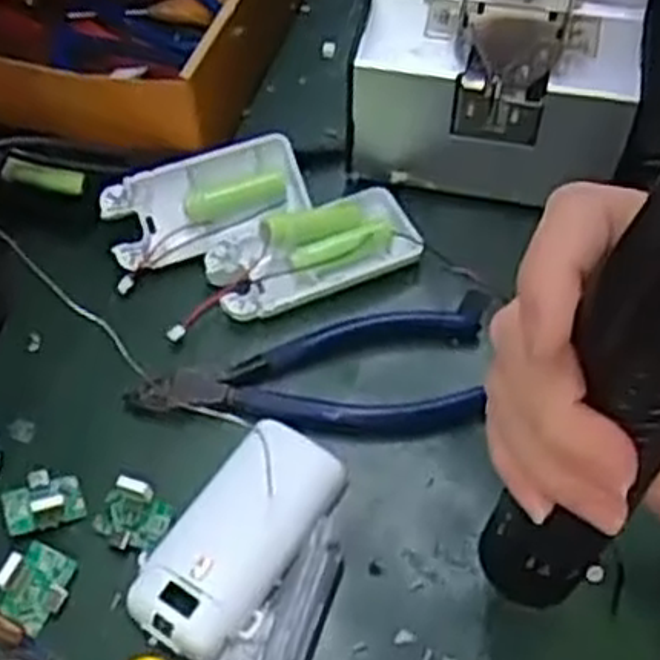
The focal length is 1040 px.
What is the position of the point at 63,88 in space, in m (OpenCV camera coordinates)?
(-0.126, -0.114, 0.480)

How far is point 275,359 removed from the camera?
1.457 feet

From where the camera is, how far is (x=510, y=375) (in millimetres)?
287

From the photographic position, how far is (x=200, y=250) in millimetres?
479

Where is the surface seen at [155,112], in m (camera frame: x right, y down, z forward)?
(-0.083, -0.103, 0.485)

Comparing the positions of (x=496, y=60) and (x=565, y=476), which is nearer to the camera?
(x=565, y=476)

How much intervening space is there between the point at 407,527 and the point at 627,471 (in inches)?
5.87

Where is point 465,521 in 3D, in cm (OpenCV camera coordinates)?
(5.2, 7.3, 41.3)

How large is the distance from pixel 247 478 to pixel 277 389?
4.3cm

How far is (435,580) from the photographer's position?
0.40 metres

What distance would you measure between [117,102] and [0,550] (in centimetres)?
21.0

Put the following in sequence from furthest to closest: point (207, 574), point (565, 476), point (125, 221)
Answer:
point (125, 221) → point (207, 574) → point (565, 476)

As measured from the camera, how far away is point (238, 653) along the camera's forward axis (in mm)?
384

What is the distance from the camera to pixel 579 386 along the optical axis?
0.904ft

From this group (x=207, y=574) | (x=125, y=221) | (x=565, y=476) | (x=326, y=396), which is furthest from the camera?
(x=125, y=221)

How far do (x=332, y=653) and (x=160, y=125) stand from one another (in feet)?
0.83

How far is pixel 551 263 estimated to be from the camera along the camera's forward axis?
0.27 meters

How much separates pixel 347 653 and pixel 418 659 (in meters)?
0.03

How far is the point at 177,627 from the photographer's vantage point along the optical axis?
1.250ft

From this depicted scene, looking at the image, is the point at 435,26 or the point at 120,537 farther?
the point at 435,26

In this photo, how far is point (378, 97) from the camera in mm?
459

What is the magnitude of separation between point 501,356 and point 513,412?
1.5cm

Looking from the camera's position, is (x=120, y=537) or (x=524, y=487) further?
(x=120, y=537)
